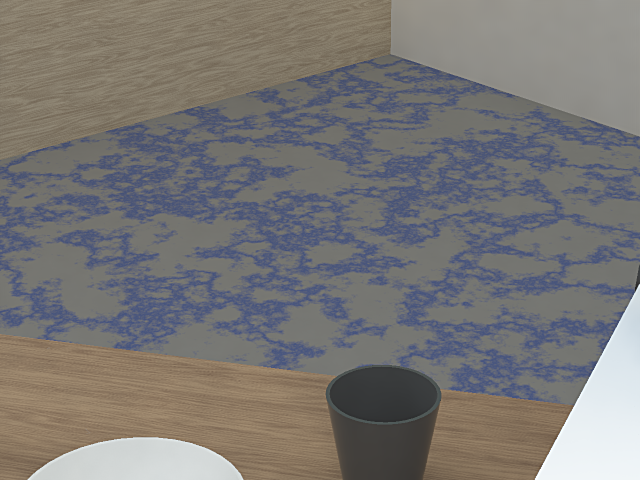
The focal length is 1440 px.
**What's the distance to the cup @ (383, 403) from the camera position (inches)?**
Around 43.6 in.

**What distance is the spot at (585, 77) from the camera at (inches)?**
Around 149.1 in.

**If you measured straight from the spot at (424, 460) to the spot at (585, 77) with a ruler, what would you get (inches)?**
Around 112.4 in.

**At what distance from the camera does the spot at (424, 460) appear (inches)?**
Around 42.0 in.

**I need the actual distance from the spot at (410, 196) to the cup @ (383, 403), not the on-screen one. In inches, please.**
Around 89.2 in.

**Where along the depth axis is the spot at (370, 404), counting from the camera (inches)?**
Around 43.5 in.

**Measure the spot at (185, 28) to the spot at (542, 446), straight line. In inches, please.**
Around 111.8 in.

